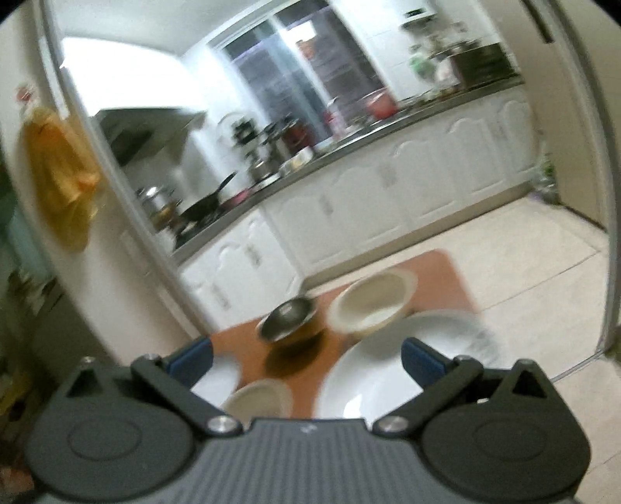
[INFO] the surface at (351, 97) z-depth: 1.78 metres.
[INFO] the surface at (280, 309) z-depth: 0.43 metres.
[INFO] the surface at (351, 145) z-depth: 1.44 metres.
[INFO] the surface at (502, 482) z-depth: 0.03 metres.
